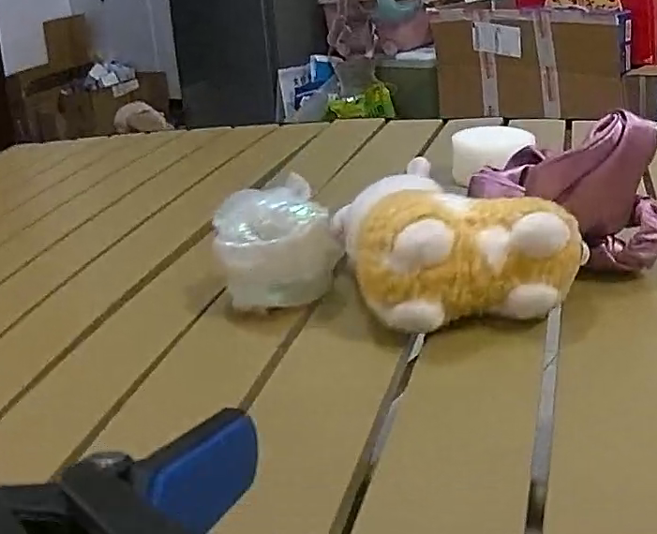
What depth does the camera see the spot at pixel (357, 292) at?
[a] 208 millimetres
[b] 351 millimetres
b
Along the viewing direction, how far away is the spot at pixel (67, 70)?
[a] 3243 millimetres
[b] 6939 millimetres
a
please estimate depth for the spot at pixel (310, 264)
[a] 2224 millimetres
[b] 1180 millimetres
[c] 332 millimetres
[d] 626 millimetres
c
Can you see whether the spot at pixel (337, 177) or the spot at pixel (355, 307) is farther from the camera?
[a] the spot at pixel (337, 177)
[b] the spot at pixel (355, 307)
a
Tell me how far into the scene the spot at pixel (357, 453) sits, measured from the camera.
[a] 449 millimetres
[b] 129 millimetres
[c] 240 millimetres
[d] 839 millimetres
c
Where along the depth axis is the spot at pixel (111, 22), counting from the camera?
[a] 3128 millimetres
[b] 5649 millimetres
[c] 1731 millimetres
a
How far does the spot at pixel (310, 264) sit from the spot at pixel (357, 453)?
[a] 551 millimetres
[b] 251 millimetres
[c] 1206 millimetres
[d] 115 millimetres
d
